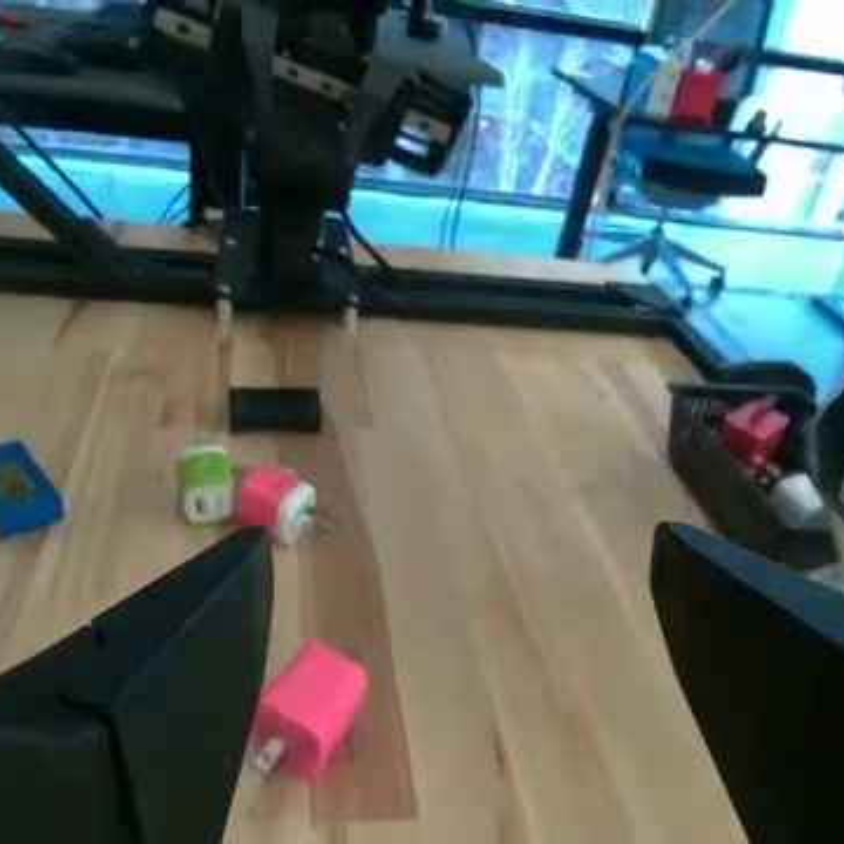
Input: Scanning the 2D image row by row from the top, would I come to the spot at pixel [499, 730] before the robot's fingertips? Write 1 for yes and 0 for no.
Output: 0
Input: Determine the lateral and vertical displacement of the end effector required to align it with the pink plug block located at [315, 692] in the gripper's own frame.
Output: left by 0.047 m / down by 0.153 m
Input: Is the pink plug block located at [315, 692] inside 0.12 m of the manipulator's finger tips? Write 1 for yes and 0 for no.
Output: 0
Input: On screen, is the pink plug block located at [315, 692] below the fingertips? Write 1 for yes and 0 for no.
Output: 1
